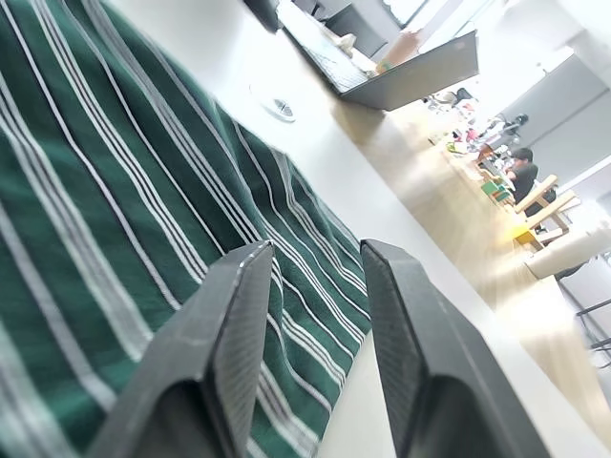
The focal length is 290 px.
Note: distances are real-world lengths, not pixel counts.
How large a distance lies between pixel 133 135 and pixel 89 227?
0.215 ft

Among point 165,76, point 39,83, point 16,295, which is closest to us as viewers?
point 16,295

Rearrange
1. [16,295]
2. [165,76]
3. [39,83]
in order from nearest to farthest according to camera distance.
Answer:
[16,295]
[39,83]
[165,76]

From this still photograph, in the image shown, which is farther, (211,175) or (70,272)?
(211,175)

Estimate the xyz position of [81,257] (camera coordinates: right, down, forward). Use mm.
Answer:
(-86, 6, 109)

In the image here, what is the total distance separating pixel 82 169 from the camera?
127 millimetres

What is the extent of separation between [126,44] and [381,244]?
20.3 centimetres

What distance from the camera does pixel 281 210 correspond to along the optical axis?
22.0 centimetres

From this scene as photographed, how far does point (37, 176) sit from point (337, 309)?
0.170 meters

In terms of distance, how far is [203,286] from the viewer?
68 millimetres

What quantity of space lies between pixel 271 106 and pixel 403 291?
31.4 centimetres

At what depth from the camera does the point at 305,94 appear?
16.40 inches

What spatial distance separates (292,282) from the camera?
7.25 inches

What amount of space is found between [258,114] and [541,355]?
0.534 meters

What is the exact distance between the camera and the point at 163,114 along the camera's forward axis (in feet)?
0.569

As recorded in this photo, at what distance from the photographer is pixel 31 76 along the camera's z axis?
12.8 cm

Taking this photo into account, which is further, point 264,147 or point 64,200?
point 264,147

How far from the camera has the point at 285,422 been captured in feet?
0.428

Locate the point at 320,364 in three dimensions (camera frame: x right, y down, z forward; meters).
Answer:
(0.006, 0.069, 0.162)

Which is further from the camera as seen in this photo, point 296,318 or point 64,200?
point 296,318

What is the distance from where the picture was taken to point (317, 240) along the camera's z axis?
0.232 metres

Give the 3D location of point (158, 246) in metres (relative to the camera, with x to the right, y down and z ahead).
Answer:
(-0.069, 0.003, 0.133)

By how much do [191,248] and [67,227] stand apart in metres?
0.049
